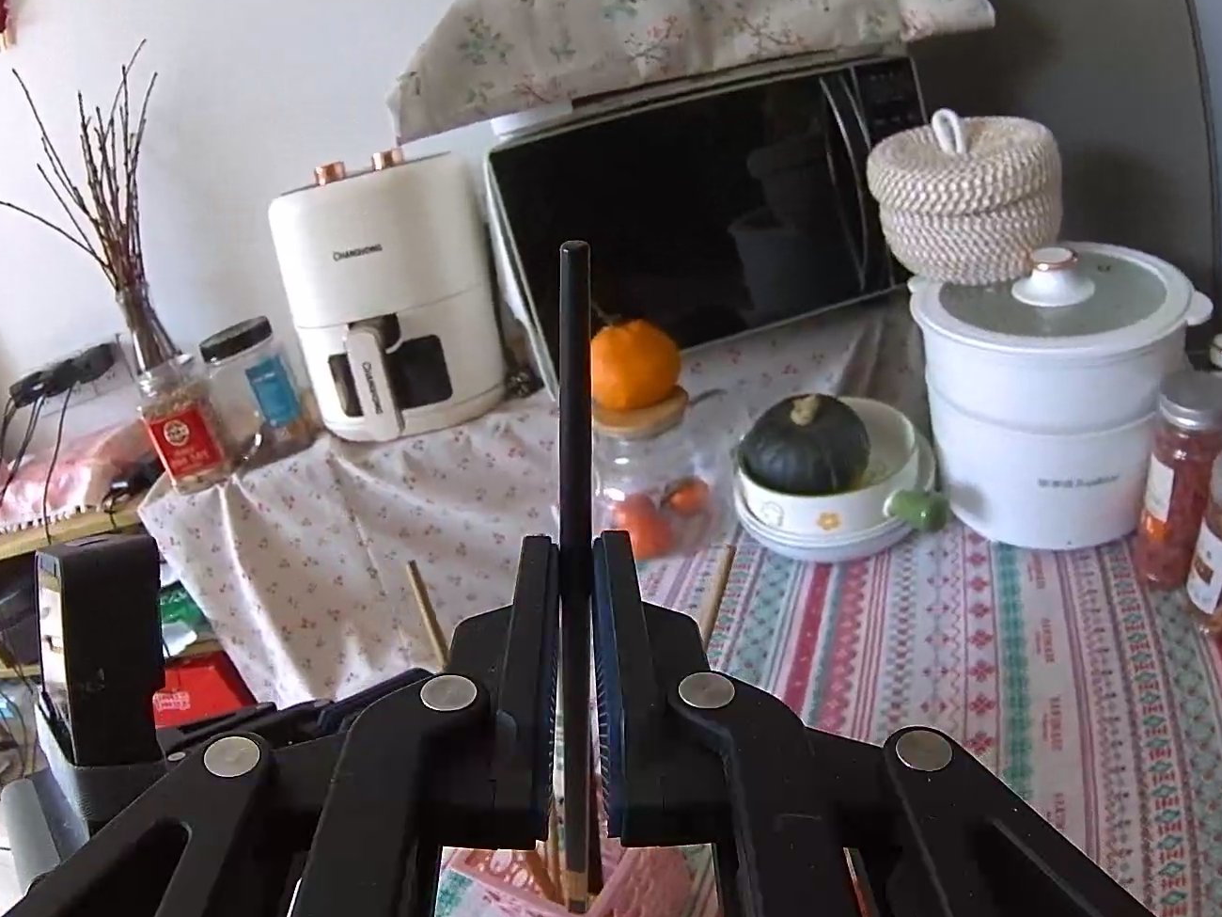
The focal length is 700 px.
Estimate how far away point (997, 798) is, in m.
0.054
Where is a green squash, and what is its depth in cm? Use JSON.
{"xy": [808, 447], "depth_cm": 51.6}
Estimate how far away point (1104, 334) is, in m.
0.356
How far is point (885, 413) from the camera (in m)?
0.561
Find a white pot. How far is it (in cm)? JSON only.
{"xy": [1049, 366], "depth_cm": 37.1}
